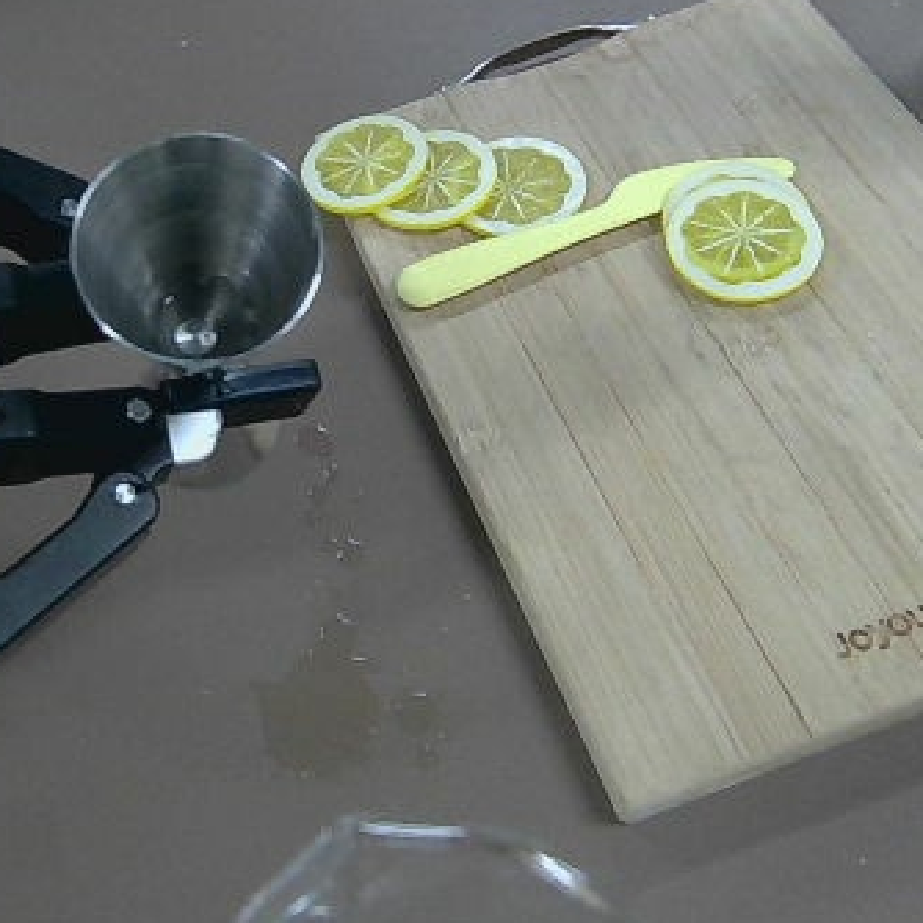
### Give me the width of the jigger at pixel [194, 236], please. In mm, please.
Roughly 48 mm

